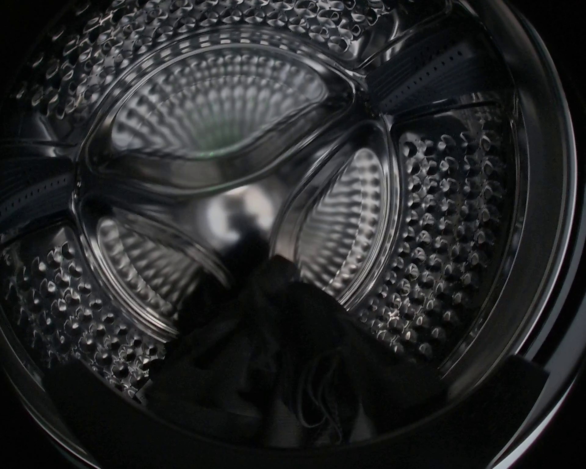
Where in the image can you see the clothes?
(275,347)

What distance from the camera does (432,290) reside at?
0.548ft

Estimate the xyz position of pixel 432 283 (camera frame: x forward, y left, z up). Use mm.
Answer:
(169, -193, -68)

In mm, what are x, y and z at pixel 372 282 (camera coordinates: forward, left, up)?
(259, -142, -86)

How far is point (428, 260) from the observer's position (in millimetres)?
186

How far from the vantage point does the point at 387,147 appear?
0.211 metres

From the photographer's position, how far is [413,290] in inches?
7.67

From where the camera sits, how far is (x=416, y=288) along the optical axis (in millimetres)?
192

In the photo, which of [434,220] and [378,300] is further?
[378,300]

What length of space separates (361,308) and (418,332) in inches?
4.21

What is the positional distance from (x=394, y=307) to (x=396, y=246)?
0.101 metres

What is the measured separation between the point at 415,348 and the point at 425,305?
0.203 feet

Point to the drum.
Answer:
[452, 183]

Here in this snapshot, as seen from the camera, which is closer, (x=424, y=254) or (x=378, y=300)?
(x=424, y=254)

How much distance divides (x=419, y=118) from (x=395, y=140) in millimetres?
57

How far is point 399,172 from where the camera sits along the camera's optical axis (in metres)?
0.220

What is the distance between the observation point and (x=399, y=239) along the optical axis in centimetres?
23.6

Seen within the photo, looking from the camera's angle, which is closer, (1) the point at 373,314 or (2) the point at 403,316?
(2) the point at 403,316
